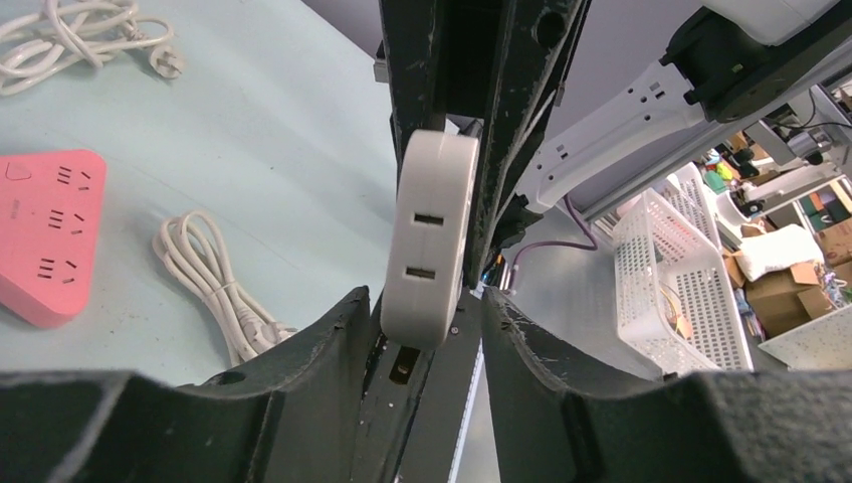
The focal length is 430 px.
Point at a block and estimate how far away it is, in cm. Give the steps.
Location: (432, 236)
Endpoints: (413, 347), (444, 133)
Apparent size = √((444 − 413)² + (347 − 133)²) = 216 px
True size ≈ 5.4 cm
Depth = focal length × true size / apparent size = 430 × 5.4 / 216 = 10.8 cm
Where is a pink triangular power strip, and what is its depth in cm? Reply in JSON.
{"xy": [45, 231], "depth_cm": 32.1}
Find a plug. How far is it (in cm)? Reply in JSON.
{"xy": [166, 62], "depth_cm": 47.6}
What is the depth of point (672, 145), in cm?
72.3
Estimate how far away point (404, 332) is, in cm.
10.8
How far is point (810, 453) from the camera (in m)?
0.030
